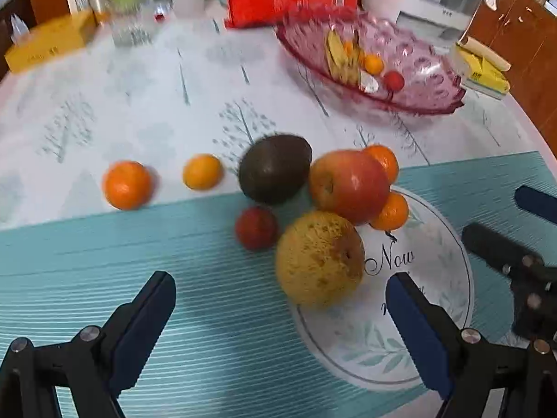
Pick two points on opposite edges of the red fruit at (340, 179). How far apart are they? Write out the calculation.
Real size ≈ 6.8 cm
Endpoints: (310, 167), (386, 199)
Size in pixels = √((386 − 310)² + (199 − 167)²) = 82 px
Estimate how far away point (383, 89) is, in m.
0.382
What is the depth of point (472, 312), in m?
0.225
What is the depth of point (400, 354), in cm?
20.1
